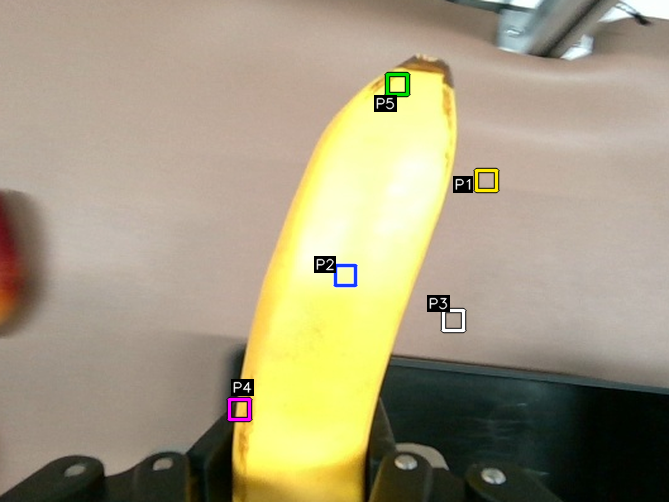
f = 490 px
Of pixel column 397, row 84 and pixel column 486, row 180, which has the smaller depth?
pixel column 397, row 84
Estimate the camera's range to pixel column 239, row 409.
12.6 cm
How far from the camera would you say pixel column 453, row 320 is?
41.9 cm
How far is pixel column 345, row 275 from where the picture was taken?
11.8 cm
